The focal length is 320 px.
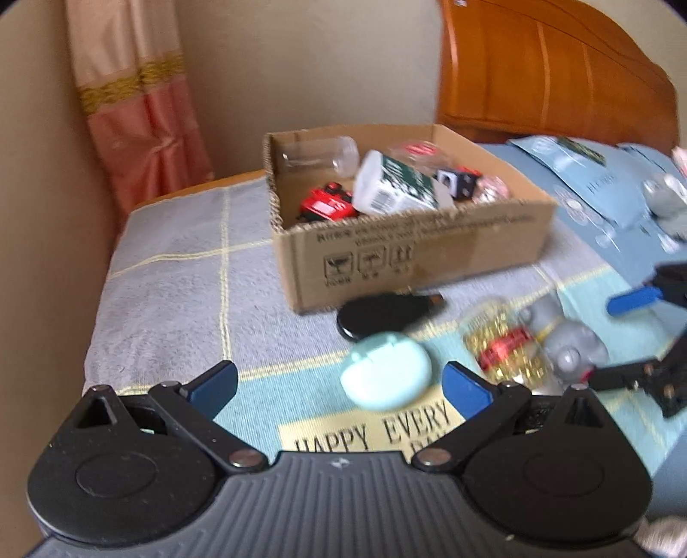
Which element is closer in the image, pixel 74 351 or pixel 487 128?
pixel 74 351

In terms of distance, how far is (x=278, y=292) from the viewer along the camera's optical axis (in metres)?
0.27

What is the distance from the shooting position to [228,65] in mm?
696

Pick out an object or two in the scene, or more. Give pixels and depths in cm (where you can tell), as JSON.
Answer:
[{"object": "wooden headboard", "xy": [550, 77], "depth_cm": 69.3}, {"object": "mint round case", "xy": [386, 375], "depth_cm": 18.8}, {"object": "pink curtain", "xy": [137, 112], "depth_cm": 45.8}, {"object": "cardboard box", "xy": [430, 253], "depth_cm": 23.8}, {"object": "red toy car", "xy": [326, 206], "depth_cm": 27.7}, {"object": "clear jar", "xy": [317, 156]}]

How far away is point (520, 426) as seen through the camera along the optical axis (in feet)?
0.27

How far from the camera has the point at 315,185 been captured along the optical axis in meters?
0.38

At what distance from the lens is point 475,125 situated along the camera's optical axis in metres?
0.77

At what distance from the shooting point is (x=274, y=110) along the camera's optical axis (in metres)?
0.83

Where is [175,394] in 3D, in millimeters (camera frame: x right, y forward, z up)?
(-52, 89, -34)

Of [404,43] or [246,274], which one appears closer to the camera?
[246,274]

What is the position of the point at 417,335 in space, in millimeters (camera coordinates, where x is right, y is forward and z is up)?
(59, 236, -35)

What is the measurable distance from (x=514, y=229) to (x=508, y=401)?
207mm

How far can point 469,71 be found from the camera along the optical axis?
2.200ft

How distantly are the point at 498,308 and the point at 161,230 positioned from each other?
14.20 inches

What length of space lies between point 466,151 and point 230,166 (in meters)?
0.78

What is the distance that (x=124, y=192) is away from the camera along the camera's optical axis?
586mm

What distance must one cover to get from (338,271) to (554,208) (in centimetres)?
20.8

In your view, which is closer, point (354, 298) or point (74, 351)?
point (354, 298)
